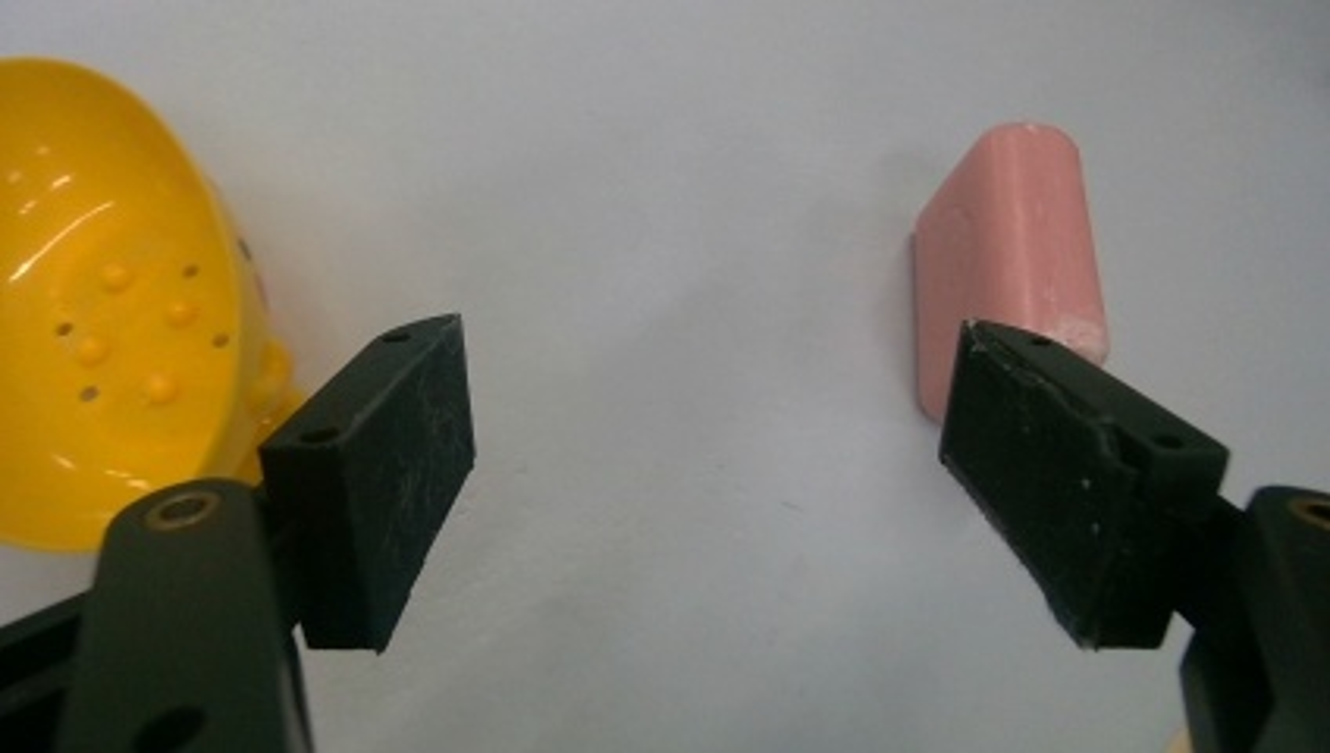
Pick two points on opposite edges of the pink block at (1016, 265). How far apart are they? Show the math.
True span ≈ 5.4 cm
Opposite edges: (914, 282), (1093, 253)
Span in the image = √((1093 − 914)² + (282 − 253)²) = 181 px
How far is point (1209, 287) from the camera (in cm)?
24.3
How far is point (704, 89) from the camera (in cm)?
25.4
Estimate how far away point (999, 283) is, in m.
0.174
